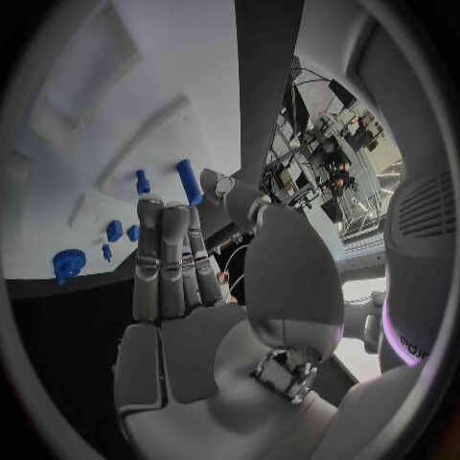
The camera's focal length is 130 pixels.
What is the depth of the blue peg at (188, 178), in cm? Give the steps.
True size: about 4.6 cm
Edges: (181, 160), (198, 204)
Apparent size = sqrt((198 - 181)^2 + (204 - 160)^2) = 47 px
Depth = focal length * true size / apparent size = 130 * 4.6 / 47 = 12.7 cm
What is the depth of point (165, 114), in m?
0.079
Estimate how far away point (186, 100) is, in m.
0.081
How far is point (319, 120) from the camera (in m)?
1.619
